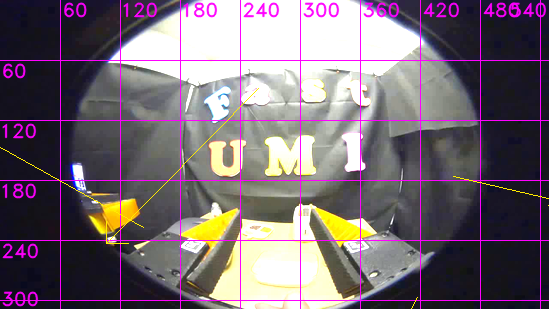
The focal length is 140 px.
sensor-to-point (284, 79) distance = 1052mm
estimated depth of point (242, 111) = 1046mm
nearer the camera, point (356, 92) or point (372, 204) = point (372, 204)
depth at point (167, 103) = 834mm
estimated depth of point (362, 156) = 885mm
